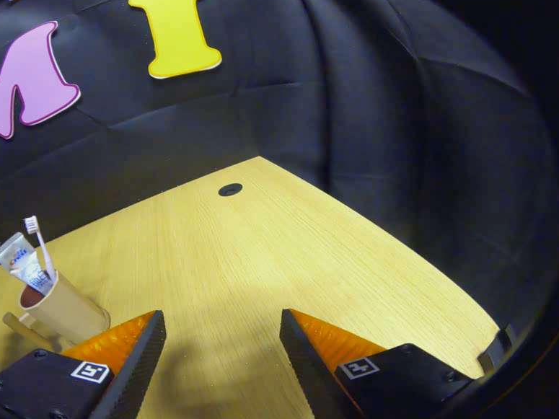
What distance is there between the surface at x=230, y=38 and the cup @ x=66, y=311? 64.3 cm
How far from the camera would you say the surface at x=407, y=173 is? 49.0 cm
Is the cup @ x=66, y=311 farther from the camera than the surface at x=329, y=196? No
